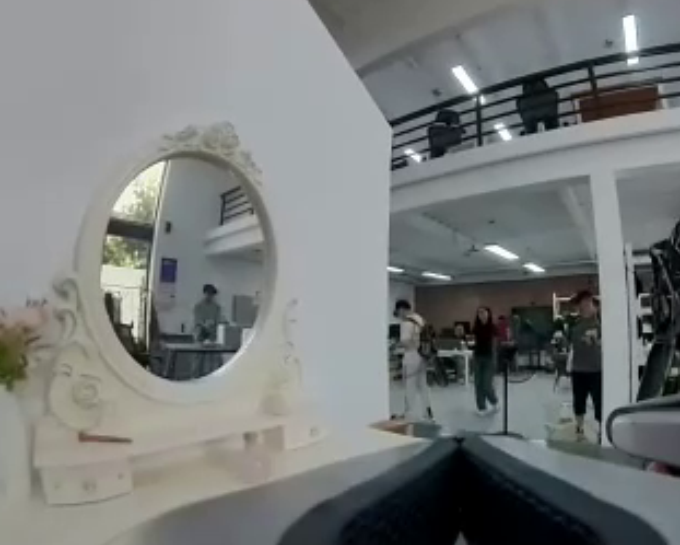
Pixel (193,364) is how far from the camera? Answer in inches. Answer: 34.2 inches
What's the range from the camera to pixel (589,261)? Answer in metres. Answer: 4.046 metres
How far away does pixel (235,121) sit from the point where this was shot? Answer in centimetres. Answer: 95.3 centimetres
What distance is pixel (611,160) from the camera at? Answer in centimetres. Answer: 209.8 centimetres
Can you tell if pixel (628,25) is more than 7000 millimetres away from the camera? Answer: no
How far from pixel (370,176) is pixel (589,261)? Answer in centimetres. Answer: 445.4 centimetres
